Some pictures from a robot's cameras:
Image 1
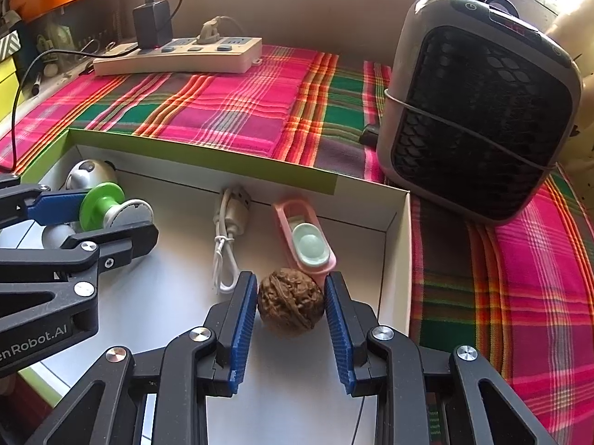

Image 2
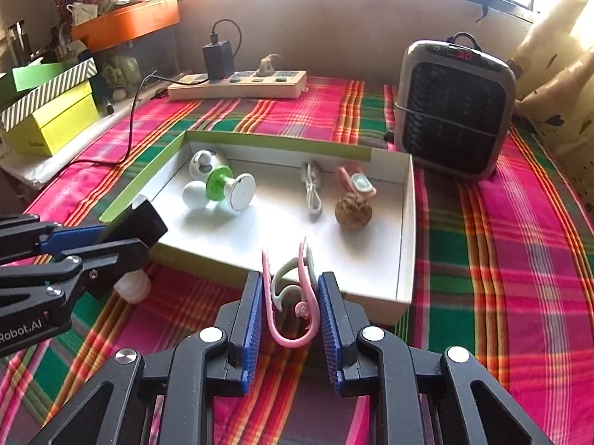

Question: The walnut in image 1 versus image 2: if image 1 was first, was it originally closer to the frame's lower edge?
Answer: yes

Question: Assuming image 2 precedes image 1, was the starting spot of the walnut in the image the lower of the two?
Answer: no

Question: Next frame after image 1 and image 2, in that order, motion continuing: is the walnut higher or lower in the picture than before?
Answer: higher

